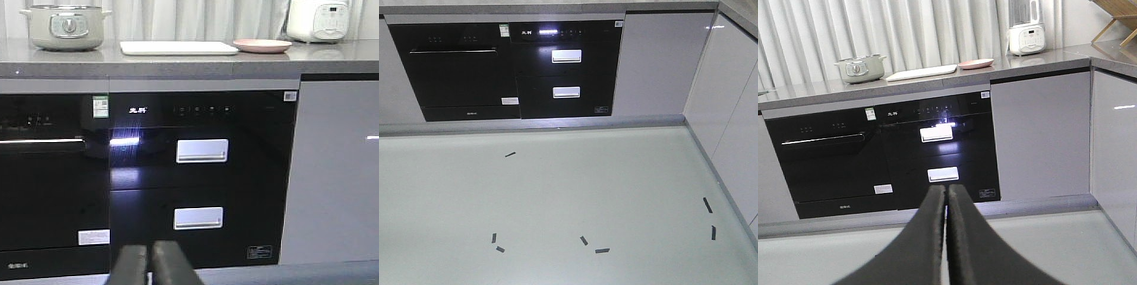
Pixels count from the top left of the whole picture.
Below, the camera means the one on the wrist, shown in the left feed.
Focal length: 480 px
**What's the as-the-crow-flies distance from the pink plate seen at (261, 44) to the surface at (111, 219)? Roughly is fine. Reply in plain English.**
Roughly 79 cm.

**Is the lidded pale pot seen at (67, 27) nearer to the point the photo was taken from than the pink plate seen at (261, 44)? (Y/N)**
Y.

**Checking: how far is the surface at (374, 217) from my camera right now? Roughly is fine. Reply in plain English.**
That's 174 cm.

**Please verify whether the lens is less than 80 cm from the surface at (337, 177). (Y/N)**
N.

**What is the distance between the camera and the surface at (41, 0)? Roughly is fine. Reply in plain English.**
Around 186 cm.

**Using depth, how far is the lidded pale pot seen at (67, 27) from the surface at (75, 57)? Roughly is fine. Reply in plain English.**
They're about 13 cm apart.

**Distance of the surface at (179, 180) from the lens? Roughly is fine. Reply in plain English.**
About 154 cm from the camera.

